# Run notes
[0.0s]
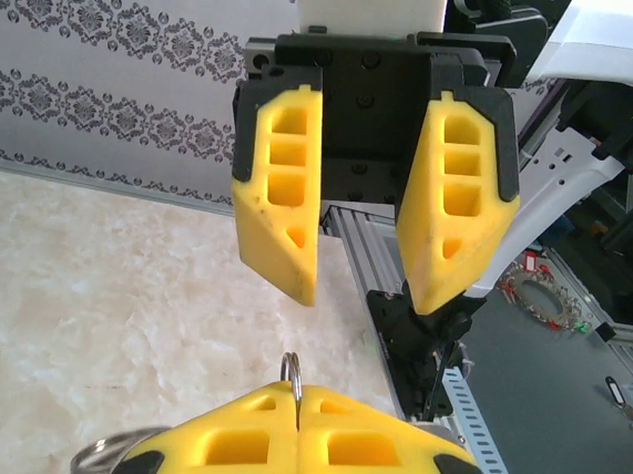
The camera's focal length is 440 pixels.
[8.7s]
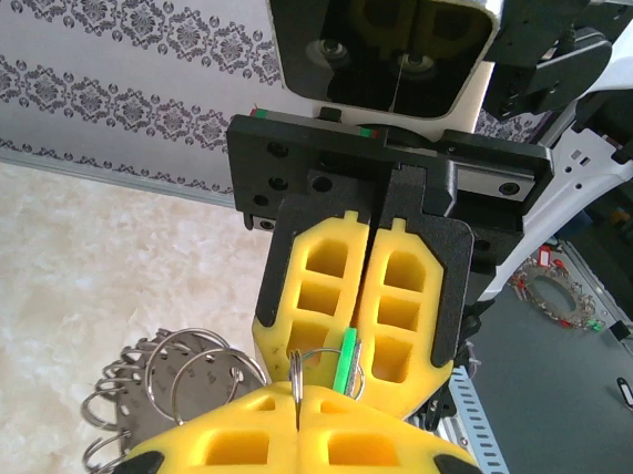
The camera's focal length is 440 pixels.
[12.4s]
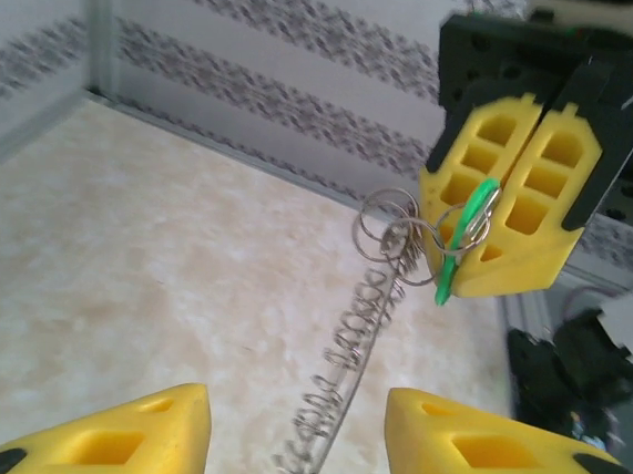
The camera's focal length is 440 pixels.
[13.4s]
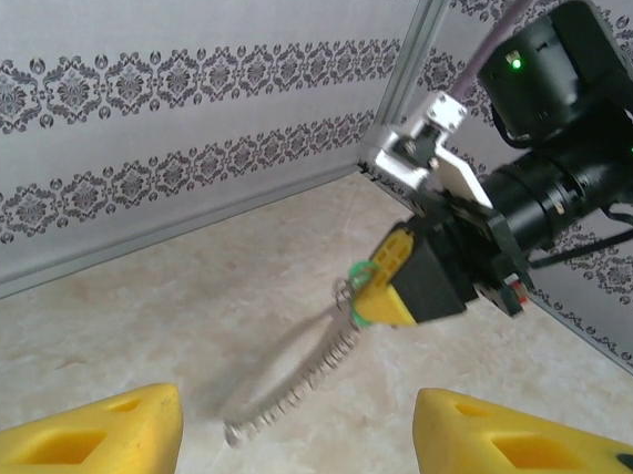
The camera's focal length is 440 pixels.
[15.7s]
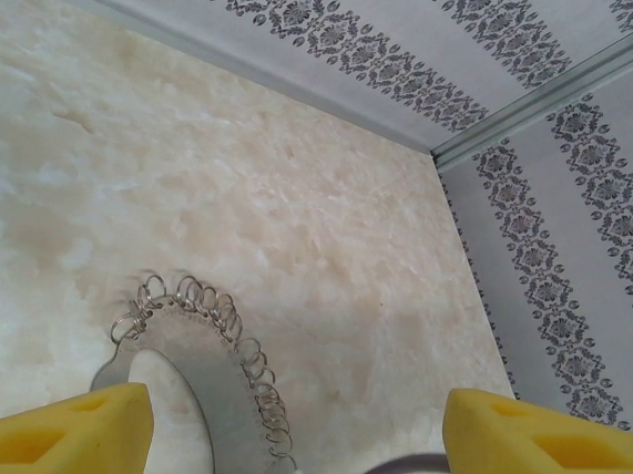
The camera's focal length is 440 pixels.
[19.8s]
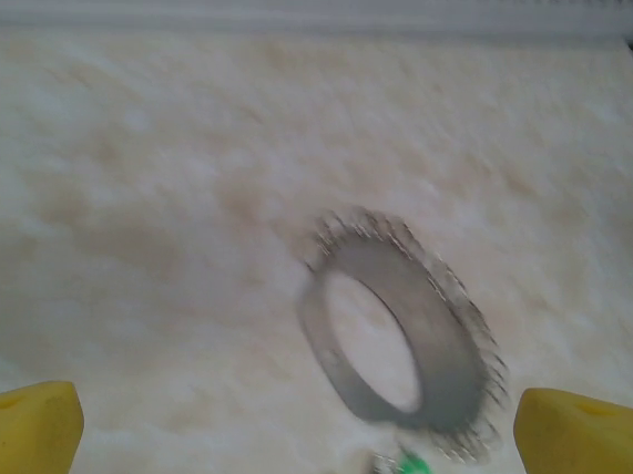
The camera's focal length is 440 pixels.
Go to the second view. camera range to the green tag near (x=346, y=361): 0.10m
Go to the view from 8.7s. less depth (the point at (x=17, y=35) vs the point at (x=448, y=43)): the point at (x=448, y=43)
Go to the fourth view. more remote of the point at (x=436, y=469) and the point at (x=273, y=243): the point at (x=273, y=243)
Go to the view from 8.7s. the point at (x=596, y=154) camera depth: 0.40m
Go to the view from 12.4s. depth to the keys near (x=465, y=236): 0.13m
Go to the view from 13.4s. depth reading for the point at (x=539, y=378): 0.58m
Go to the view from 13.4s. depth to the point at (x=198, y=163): 0.61m
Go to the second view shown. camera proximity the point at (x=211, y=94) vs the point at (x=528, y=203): the point at (x=528, y=203)
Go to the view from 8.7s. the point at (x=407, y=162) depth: 0.13m
